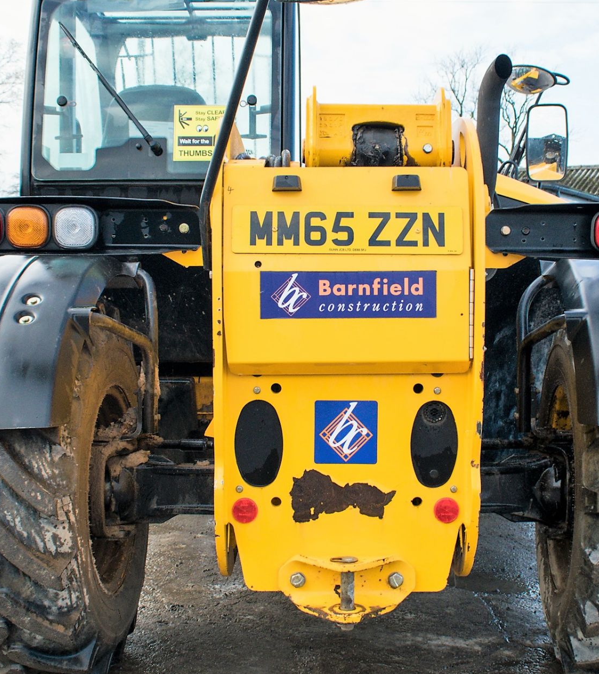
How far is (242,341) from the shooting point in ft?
8.02

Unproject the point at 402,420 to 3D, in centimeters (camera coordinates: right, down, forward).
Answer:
(30, 24, 251)

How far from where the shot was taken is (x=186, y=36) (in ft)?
13.7

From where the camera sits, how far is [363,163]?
2.88 meters

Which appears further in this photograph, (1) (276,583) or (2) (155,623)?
(2) (155,623)

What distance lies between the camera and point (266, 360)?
245 cm

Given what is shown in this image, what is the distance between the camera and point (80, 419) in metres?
2.57

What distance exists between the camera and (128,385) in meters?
3.01

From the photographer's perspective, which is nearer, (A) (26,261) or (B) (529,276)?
(A) (26,261)

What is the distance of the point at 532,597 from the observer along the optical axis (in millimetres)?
3725

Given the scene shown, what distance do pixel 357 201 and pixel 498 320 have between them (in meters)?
1.55

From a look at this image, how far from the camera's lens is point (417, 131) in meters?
2.88

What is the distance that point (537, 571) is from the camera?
3.95 metres

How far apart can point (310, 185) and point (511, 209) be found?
0.61 metres

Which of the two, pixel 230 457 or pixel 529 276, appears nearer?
pixel 230 457

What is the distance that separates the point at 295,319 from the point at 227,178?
0.45m

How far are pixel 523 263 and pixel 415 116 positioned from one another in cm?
87

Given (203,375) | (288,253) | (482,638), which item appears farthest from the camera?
(203,375)

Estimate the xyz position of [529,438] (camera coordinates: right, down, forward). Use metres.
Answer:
(0.80, 0.35, 3.02)

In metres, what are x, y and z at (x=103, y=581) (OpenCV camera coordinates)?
(-0.66, 0.82, 3.00)

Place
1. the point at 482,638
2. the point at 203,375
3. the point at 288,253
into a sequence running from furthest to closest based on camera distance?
the point at 203,375 > the point at 482,638 > the point at 288,253

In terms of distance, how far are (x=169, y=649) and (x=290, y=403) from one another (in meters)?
1.19

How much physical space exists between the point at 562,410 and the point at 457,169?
3.49ft
